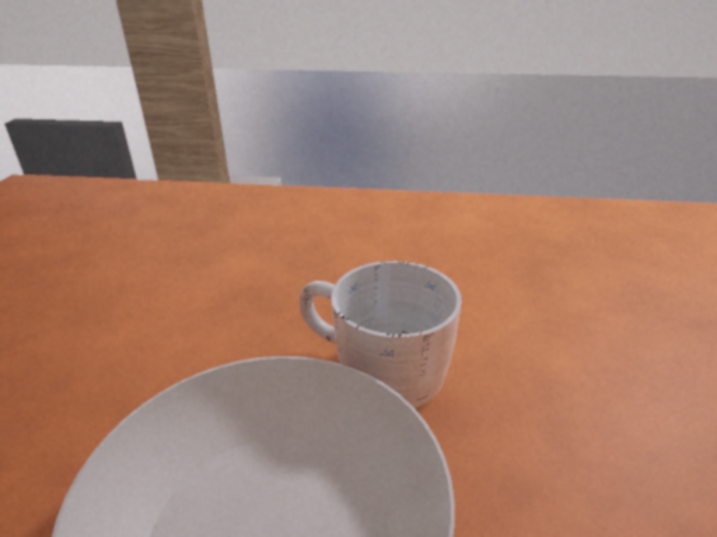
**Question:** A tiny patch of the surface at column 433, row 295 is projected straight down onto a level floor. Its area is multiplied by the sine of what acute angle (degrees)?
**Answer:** Roughly 2°

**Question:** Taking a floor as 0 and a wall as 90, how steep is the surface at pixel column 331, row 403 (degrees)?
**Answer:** Roughly 52°

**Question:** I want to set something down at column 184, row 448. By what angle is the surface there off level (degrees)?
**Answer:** Roughly 43°

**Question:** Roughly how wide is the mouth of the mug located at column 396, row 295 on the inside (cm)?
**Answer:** Roughly 7 cm

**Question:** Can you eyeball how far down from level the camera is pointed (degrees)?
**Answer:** Roughly 33°

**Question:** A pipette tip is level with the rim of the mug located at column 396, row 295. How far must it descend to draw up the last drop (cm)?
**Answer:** Roughly 5 cm

